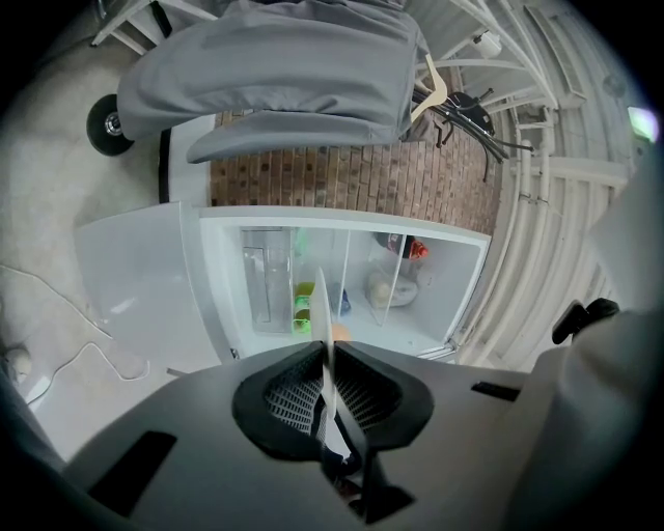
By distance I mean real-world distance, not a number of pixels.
[request] From pixel (375,195), how far is pixel (398,329)?
[reply] 721 mm
[request] Camera distance of pixel (283,173)?
[reply] 750 mm
[request] I need the actual distance from pixel (283,173) to pixel (451,236), not the on-screen one.
[reply] 809 mm
[request] How far does the camera sit from pixel (435,266)?
[reply] 595 mm
[request] Camera distance of pixel (404,220)?
[reply] 329 mm
